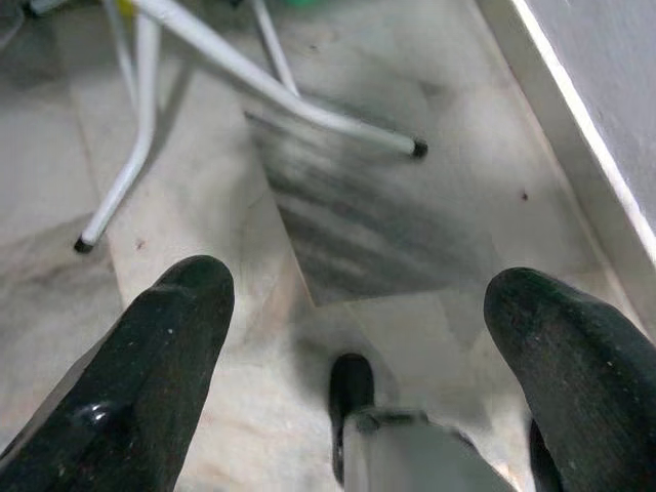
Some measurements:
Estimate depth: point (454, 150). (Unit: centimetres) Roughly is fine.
I'd say 73 centimetres.

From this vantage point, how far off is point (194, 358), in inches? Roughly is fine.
About 3 inches.

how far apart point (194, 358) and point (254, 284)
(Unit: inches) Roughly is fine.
Looks like 24 inches.

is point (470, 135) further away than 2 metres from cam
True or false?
False

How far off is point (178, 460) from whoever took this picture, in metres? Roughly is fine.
The camera is 0.07 metres from point (178, 460).

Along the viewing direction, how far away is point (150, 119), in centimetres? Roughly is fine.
Estimated at 55 centimetres.

